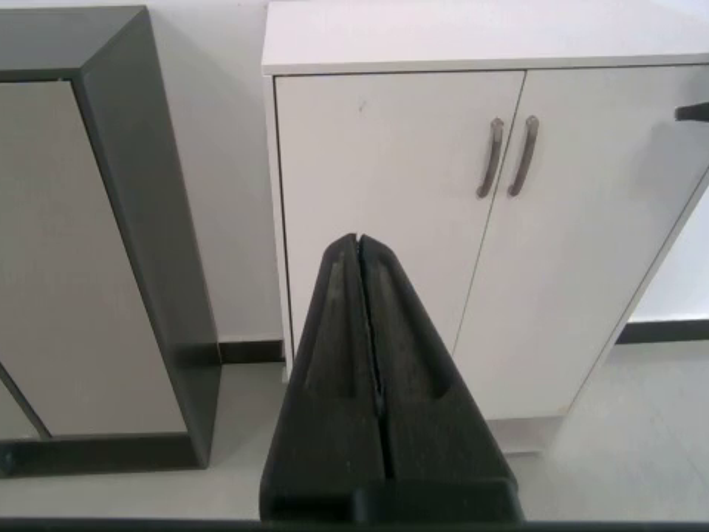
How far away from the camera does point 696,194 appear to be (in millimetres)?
558

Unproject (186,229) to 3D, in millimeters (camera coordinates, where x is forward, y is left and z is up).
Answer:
(762, 270, 58)

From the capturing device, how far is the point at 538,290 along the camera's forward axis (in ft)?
2.09

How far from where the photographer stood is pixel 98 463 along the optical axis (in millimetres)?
825

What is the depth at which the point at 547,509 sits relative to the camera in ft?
2.81

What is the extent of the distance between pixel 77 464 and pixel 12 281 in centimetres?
45.7

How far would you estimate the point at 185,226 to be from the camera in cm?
75.1

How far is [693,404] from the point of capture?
1.02 meters

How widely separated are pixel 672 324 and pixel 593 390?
0.963 ft

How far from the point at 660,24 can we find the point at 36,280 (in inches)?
29.11

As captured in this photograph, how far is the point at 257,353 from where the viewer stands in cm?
103.0

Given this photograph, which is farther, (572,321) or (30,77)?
(572,321)

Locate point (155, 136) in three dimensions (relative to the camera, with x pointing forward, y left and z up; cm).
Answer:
(61.1, 25.7, 16.7)

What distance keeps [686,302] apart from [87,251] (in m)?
1.21

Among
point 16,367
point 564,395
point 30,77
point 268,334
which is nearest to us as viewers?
point 30,77

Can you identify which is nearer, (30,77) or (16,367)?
(30,77)

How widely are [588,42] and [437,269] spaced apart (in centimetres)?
27.4

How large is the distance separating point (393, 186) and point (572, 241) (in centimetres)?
23.4

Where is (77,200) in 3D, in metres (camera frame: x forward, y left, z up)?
(0.470, 0.279, 0.066)

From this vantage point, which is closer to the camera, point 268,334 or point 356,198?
point 356,198

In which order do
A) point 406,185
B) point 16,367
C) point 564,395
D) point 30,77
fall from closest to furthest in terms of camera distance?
1. point 30,77
2. point 406,185
3. point 16,367
4. point 564,395

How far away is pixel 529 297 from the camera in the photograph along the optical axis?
0.64 m

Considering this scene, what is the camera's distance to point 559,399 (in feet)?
2.68
